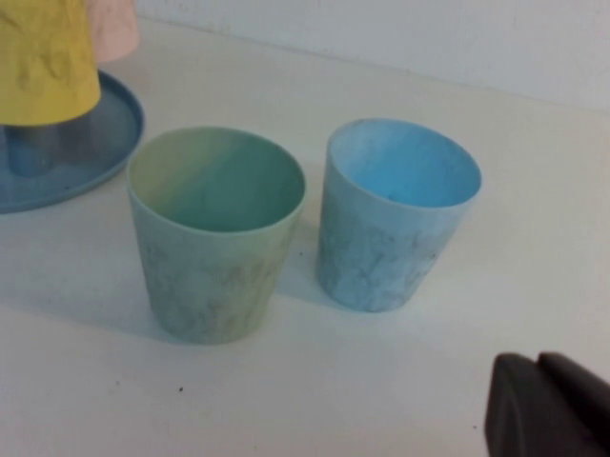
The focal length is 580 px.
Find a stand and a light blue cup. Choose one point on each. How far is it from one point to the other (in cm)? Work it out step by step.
Stand: at (71, 157), depth ~ 38.2 cm
Light blue cup: at (396, 219), depth ~ 27.4 cm
Offset across the image ~ 20.1 cm
Depth offset = 38.2 - 27.4 = 10.8 cm
Total distance = sqrt(offset across the image**2 + depth offset**2) = sqrt(20.1**2 + 10.8**2) = 22.8 cm
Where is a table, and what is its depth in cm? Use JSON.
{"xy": [382, 382], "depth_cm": 29.6}
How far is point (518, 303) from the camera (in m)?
0.359
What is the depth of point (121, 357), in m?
0.278
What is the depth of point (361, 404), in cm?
28.4
